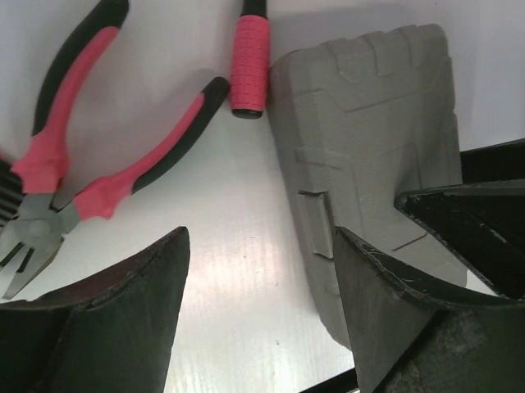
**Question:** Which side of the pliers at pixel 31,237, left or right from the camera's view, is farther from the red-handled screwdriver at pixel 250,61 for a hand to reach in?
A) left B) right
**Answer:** A) left

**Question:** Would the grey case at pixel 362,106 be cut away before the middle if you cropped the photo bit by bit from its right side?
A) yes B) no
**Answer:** A) yes

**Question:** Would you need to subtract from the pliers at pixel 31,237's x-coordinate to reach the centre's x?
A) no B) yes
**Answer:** A) no

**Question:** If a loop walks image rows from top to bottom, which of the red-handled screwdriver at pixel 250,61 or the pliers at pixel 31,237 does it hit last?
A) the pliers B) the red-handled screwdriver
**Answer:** A) the pliers

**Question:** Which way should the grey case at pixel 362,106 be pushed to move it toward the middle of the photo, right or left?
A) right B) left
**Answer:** B) left

